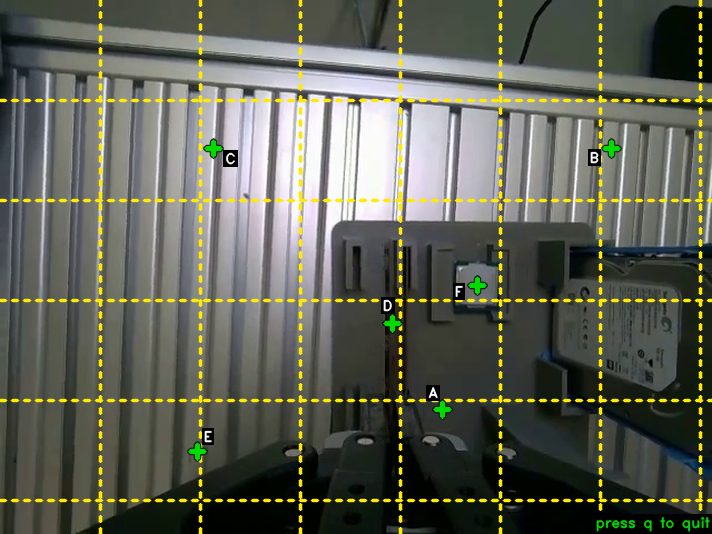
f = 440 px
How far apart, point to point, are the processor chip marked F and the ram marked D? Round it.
0.07 m
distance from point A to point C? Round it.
0.26 m
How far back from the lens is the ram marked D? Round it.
0.33 m
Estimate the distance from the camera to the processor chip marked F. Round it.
0.33 m
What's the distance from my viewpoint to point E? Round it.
0.33 m
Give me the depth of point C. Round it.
0.32 m
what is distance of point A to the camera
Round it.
0.34 m
